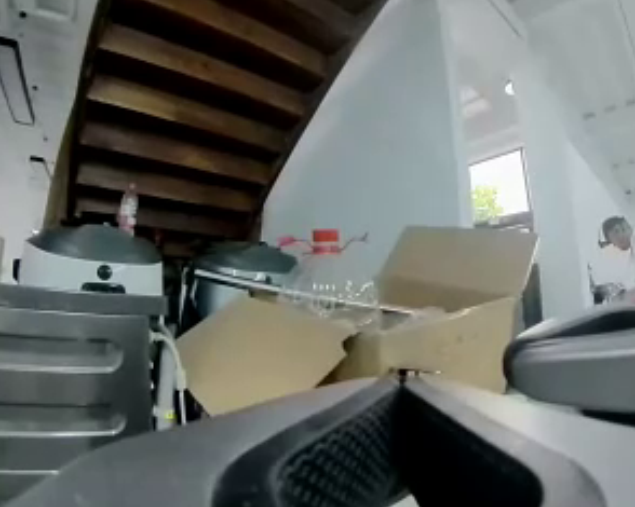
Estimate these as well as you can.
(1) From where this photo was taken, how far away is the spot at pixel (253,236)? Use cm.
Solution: approx. 253.4 centimeters
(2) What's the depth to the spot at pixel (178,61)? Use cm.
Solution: approx. 147.1 centimeters
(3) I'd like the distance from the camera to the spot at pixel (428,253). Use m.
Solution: approx. 1.165 meters
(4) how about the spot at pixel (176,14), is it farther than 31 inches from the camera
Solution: yes
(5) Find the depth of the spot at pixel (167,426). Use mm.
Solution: approx. 495 millimeters
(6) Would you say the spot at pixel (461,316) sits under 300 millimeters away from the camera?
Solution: no
